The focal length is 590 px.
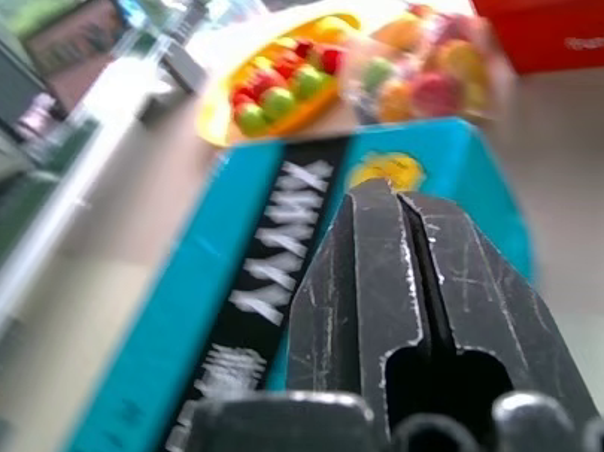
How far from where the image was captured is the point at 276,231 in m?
0.229

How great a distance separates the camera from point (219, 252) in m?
0.239

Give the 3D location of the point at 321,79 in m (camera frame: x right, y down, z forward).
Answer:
(0.018, -0.126, 0.495)

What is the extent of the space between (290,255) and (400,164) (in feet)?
0.173

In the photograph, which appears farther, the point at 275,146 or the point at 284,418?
the point at 275,146

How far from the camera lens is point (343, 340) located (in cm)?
6.2

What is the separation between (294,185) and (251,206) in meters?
0.021

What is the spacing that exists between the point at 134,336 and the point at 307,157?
0.320ft

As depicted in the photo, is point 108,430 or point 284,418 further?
point 108,430

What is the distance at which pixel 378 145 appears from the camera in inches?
8.84

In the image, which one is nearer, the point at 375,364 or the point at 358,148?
the point at 375,364

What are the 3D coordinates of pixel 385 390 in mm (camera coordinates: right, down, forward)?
(8, 15, 56)

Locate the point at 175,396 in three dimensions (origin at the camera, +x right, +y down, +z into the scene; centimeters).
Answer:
(-4.2, 5.7, 20.8)

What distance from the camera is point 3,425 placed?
18.36 inches

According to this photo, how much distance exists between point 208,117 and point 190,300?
413 millimetres

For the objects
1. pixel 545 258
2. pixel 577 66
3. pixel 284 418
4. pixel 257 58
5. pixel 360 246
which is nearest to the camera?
pixel 284 418

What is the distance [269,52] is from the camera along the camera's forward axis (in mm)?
590

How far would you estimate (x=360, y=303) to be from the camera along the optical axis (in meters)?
0.063

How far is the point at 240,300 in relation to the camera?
21.9 centimetres

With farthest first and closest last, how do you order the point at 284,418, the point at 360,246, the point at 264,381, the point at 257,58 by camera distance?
the point at 257,58, the point at 264,381, the point at 360,246, the point at 284,418

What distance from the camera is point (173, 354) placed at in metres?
0.219

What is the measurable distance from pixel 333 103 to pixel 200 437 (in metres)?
0.444

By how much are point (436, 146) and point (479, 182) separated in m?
0.021
